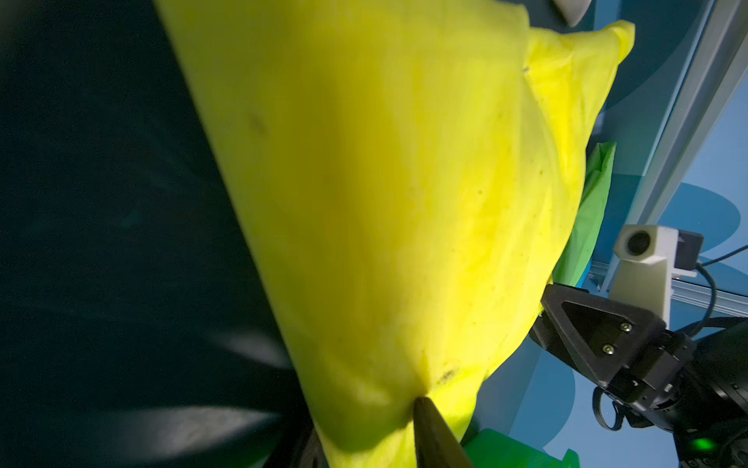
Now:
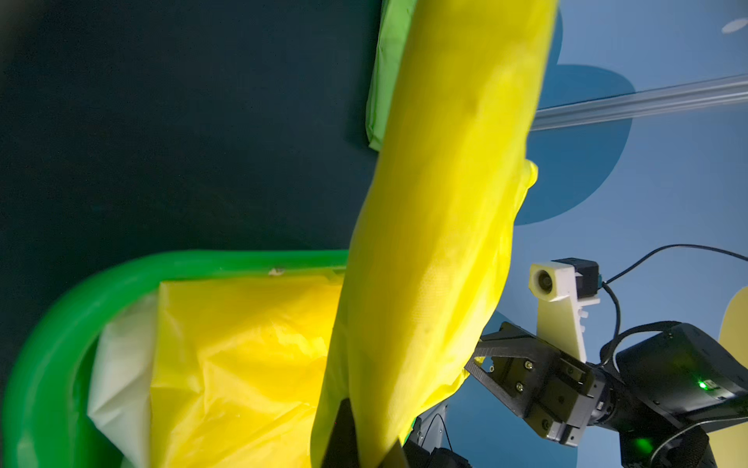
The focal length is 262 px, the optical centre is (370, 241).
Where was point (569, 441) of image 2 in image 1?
moved
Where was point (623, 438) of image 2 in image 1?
moved
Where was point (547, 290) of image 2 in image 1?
moved
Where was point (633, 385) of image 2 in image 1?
moved
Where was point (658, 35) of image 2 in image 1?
out of view
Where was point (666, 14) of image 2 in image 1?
out of view
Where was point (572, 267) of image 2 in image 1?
moved
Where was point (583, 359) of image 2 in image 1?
moved
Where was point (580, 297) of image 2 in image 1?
moved
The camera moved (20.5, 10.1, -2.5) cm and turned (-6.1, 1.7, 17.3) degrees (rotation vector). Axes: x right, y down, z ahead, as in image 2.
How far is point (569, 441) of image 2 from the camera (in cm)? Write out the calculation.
Match in image 1: it moved, so can't triangulate
Estimated depth ≈ 20.9 cm
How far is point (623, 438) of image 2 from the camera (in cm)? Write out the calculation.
Match in image 1: it moved, so can't triangulate
Estimated depth ≈ 24.8 cm
